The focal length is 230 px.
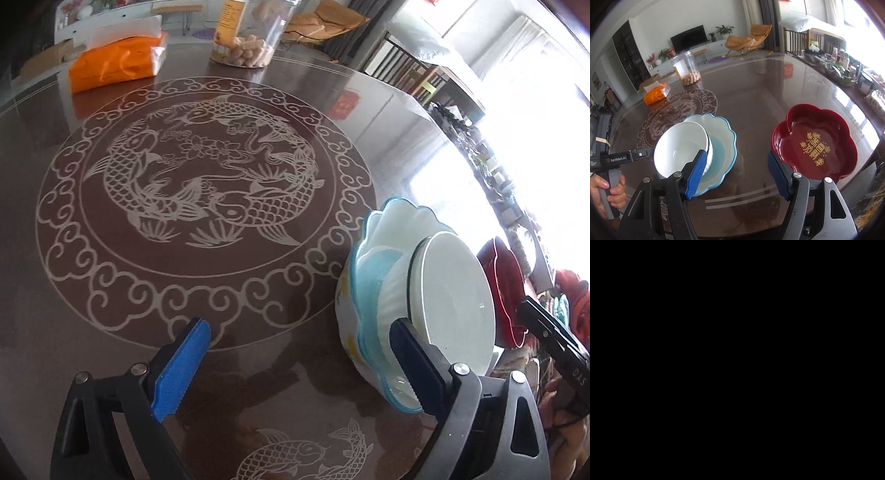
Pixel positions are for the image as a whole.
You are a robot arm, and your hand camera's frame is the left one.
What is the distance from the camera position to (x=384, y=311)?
12.9 cm

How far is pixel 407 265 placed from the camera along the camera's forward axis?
0.127 meters

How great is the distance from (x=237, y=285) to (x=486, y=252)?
330mm

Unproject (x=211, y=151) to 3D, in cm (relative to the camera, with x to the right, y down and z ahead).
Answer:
(-7.7, -8.4, 19.8)

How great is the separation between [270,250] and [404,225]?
0.119 metres

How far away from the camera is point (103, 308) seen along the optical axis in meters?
0.111

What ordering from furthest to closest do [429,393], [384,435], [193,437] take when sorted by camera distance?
[384,435] > [193,437] > [429,393]

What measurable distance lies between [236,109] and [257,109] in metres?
0.025

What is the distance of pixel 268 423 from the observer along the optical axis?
4.65 inches

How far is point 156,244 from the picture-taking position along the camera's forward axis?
145 millimetres

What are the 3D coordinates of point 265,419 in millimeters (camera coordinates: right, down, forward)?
(-20, 117, 119)

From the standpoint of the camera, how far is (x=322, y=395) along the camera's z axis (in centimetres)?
13.9

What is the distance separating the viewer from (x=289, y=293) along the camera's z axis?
16.6 cm

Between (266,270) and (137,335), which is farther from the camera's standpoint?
(266,270)

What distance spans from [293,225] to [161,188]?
115mm

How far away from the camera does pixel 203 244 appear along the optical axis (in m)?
0.158

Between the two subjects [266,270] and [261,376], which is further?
[266,270]
